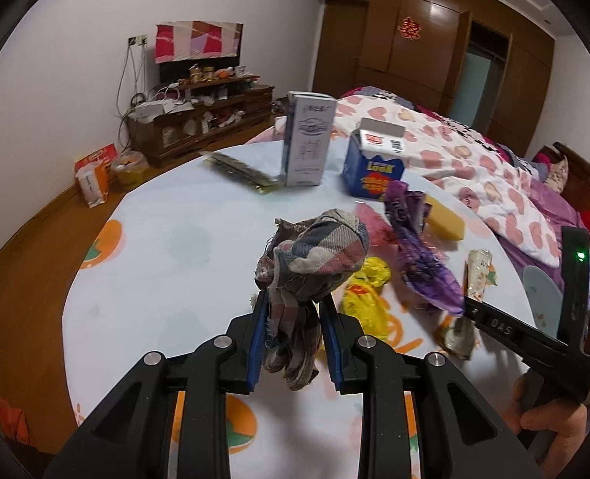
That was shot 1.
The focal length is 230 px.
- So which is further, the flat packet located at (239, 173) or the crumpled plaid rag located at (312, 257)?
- Between the crumpled plaid rag located at (312, 257) and the flat packet located at (239, 173), the one that lies farther from the camera is the flat packet.
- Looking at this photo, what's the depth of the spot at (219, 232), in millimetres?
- In this image, the depth of the spot at (219, 232) is roughly 244 millimetres.
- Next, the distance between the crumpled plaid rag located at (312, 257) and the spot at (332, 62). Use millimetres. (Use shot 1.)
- In the real scene, the crumpled plaid rag located at (312, 257) and the spot at (332, 62) are separated by 4251 millimetres, point to point.
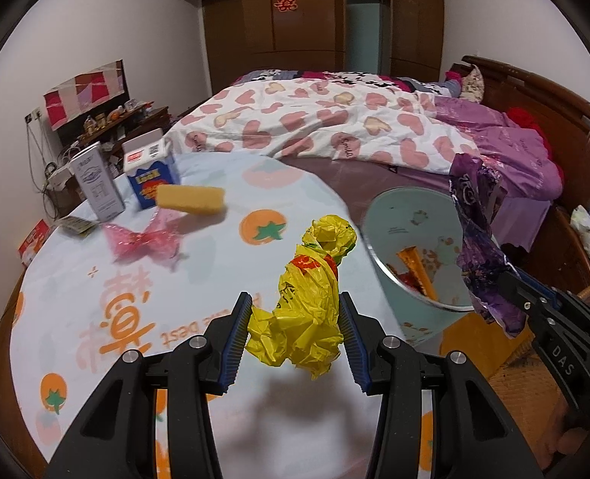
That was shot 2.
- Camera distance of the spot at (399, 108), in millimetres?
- The spot at (399, 108) has a depth from the camera of 953 millimetres.
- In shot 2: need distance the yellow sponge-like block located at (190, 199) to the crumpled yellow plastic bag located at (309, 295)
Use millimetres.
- The actual distance between the yellow sponge-like block located at (190, 199) and the crumpled yellow plastic bag located at (309, 295) is close to 218 millimetres.
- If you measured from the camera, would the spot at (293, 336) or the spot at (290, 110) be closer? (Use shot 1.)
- Of the spot at (293, 336) and the spot at (290, 110), the one in front from the camera's view is the spot at (293, 336).
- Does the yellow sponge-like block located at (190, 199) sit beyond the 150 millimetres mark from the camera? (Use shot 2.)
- yes
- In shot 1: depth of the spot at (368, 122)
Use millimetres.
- The camera sees the spot at (368, 122) at a depth of 286 millimetres.
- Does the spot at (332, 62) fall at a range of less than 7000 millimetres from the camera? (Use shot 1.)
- yes
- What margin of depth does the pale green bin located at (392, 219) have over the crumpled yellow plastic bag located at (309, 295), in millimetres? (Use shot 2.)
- Along the optical axis, the pale green bin located at (392, 219) lies beyond the crumpled yellow plastic bag located at (309, 295) by 270 millimetres.
